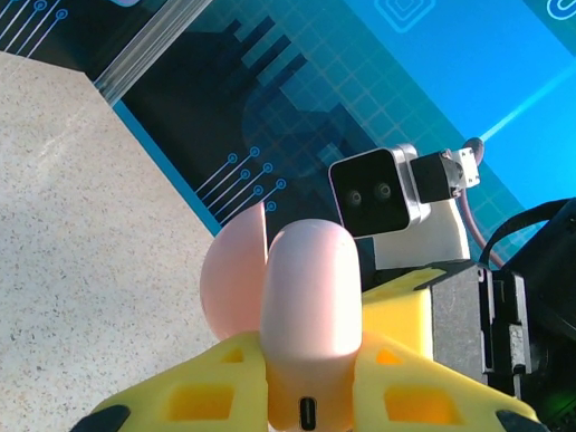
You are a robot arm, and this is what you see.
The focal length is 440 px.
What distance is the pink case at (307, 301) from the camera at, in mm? About 80 mm.
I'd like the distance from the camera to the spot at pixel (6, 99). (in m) About 0.539 m.
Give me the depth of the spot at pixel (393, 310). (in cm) About 13.0 cm.
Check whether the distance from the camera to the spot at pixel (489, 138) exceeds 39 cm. Yes.
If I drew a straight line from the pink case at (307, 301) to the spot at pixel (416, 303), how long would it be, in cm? About 6.3 cm.
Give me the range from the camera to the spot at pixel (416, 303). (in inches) About 5.2 in.
